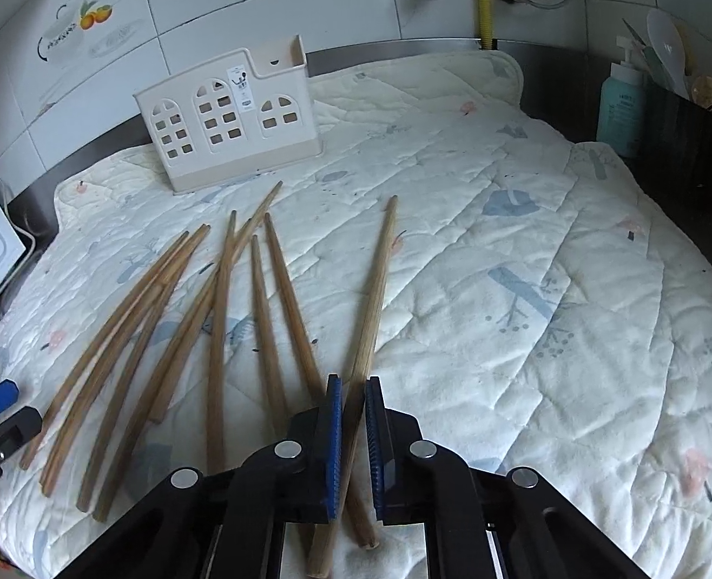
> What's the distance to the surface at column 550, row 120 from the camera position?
It's 0.403 metres away.
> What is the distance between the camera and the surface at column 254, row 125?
Around 0.307 metres.
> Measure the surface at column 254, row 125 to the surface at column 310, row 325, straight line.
I get 0.250 metres.
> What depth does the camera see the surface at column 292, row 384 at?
It's roughly 0.145 metres from the lens.
